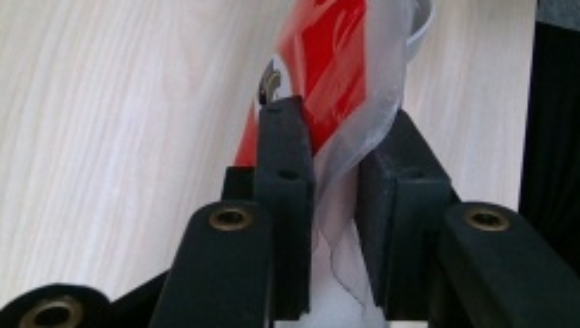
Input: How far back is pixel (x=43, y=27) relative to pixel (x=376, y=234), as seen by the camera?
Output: Approximately 30.5 centimeters.
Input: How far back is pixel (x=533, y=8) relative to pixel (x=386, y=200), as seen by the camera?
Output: Approximately 30.2 centimeters.
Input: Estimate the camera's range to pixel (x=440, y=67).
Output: 37.9 centimeters or so.
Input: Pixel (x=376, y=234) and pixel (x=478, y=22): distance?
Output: About 34.4 centimeters, straight-line.
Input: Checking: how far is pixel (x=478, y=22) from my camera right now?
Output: Roughly 38.6 centimeters from the viewpoint.
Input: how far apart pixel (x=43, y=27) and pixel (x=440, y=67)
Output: About 30.5 centimeters.
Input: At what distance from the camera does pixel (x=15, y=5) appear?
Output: I'd estimate 40.1 centimeters.
